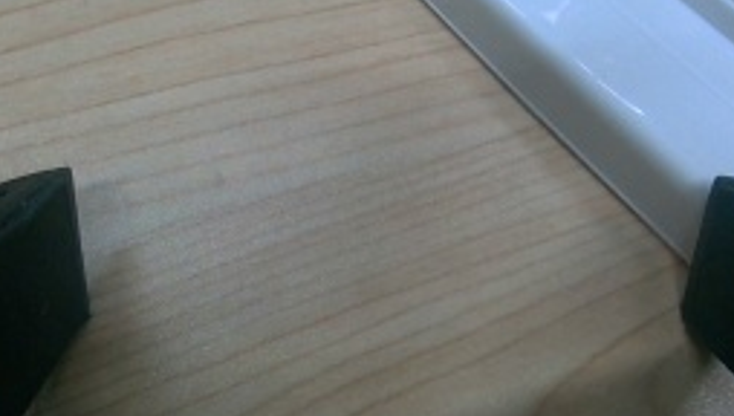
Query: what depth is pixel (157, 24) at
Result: 11.7 centimeters
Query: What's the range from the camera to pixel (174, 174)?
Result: 10.5 centimeters
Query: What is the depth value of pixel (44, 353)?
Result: 7.8 centimeters
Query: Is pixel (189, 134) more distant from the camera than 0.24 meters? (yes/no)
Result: no
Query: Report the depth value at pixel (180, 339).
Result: 9.5 centimeters
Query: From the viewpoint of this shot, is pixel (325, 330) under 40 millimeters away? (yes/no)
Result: no
